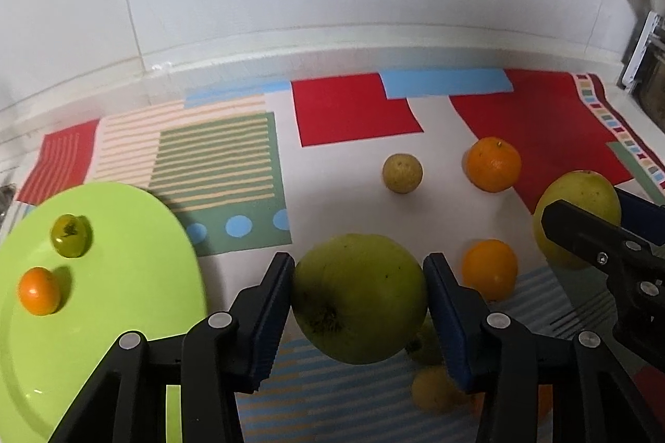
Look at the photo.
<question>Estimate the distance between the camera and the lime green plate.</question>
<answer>approx. 5.0 inches</answer>
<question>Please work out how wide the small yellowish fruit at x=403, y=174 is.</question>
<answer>approx. 1.1 inches</answer>
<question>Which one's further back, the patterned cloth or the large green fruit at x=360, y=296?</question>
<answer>the patterned cloth</answer>
